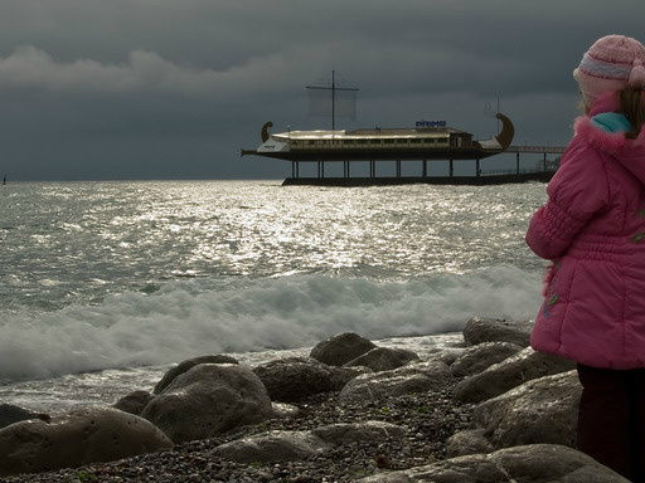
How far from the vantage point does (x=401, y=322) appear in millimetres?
13712

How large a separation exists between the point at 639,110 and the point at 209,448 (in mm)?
3261

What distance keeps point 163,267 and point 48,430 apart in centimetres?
1766

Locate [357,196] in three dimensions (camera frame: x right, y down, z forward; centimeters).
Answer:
(286, -369, 7499)

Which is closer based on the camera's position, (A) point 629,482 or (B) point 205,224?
(A) point 629,482

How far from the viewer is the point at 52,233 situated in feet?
113

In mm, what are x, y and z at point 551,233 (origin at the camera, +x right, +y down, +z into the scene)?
(844, -30, 3366)

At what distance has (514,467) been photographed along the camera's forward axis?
2955 mm

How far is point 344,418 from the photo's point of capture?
593cm

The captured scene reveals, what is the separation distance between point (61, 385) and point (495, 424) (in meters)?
6.02

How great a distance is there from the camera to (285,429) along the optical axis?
587 centimetres

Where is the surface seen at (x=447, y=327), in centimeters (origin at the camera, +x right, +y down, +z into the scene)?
(187, 128, 1359)

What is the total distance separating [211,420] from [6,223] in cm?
3648

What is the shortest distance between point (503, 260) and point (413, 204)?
34454 millimetres

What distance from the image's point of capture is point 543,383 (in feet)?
15.2

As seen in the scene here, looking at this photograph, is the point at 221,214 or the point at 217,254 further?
the point at 221,214

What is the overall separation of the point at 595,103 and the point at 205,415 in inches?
147

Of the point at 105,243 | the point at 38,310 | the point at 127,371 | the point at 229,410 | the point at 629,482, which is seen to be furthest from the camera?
the point at 105,243

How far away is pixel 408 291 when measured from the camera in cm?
1613

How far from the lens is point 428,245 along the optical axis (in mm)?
27847

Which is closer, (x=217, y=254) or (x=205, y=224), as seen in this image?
(x=217, y=254)

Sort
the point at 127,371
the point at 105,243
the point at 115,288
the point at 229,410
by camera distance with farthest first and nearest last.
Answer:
the point at 105,243, the point at 115,288, the point at 127,371, the point at 229,410

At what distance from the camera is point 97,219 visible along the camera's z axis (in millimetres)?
42204
